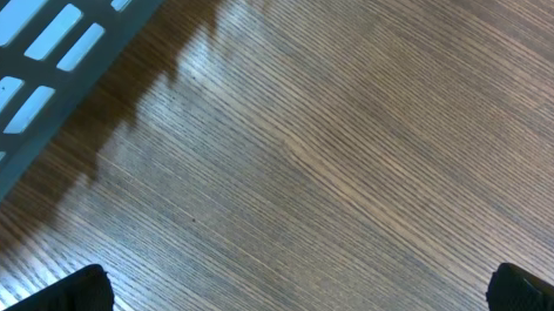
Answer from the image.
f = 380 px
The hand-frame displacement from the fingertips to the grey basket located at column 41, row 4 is 9.3 centimetres to the left, 6.0 centimetres up and 7.3 centimetres forward.
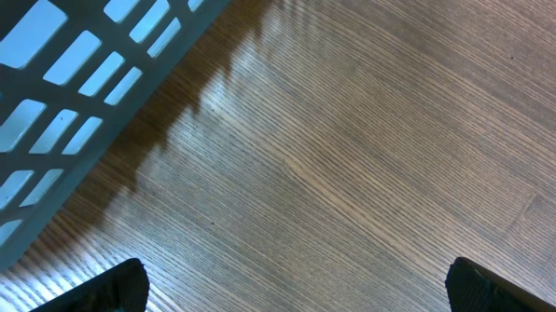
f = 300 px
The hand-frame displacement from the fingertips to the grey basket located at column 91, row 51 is 9.5 centimetres to the left, 6.0 centimetres up and 7.7 centimetres forward.
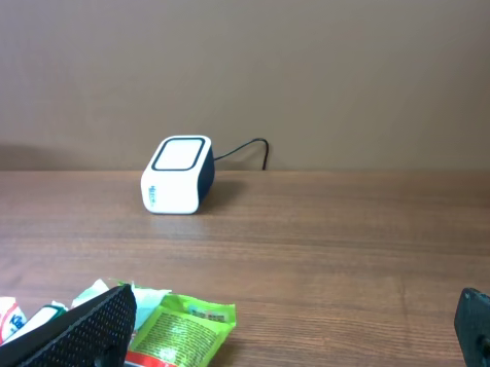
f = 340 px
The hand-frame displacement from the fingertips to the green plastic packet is 9.1 centimetres to the left, 14.8 centimetres down and 11.4 centimetres forward.
